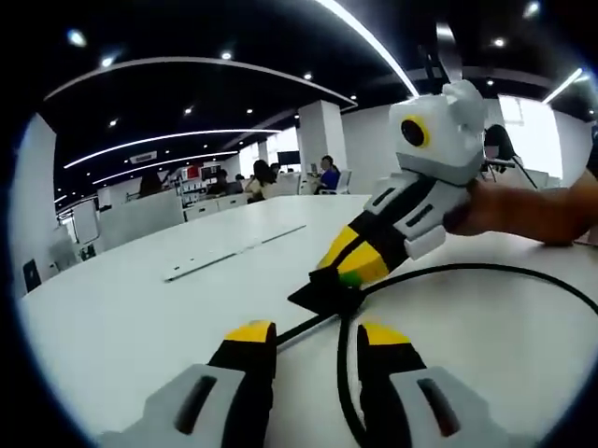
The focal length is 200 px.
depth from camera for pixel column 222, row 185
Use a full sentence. By my estimate, pixel column 222, row 185 is 3.09 meters from the camera.
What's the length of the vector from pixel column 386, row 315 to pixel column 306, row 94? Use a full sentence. The direct distance between pixel column 386, row 315 and pixel column 306, row 94 works out to 4.64 meters.
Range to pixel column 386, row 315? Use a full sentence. Looking through the camera, pixel column 386, row 315 is about 0.13 meters away.
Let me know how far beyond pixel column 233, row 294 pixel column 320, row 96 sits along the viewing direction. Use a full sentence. Relative to the camera, pixel column 320, row 96 is deeper than pixel column 233, row 294 by 3.59 meters.
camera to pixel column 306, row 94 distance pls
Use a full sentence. Pixel column 306, row 94 has a depth from the camera of 3.63 meters.
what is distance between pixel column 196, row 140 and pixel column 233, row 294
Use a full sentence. Pixel column 196, row 140 and pixel column 233, row 294 are 6.48 meters apart.
